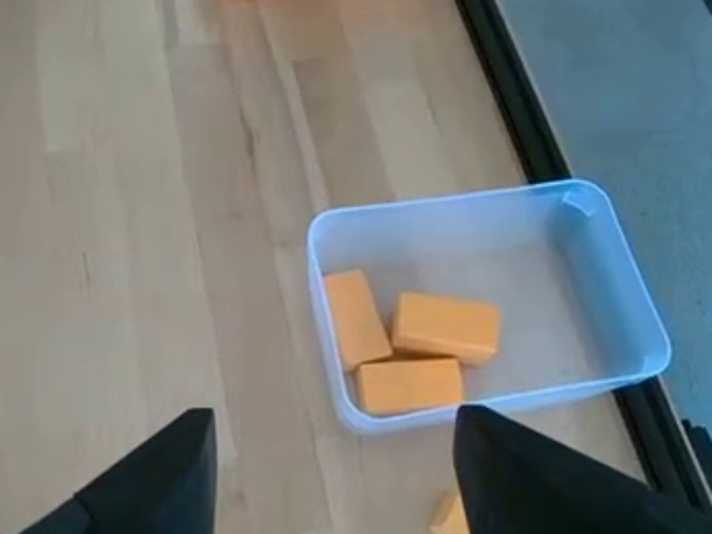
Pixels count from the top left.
**Question:** What is the remaining forward travel for the fingers to reach the orange block at x=421, y=383 in centimetres? Digits only.
**Answer:** 27.8

**Question:** Must the end effector translate rightward to align with the orange block at x=421, y=383? True or false?
**Answer:** True.

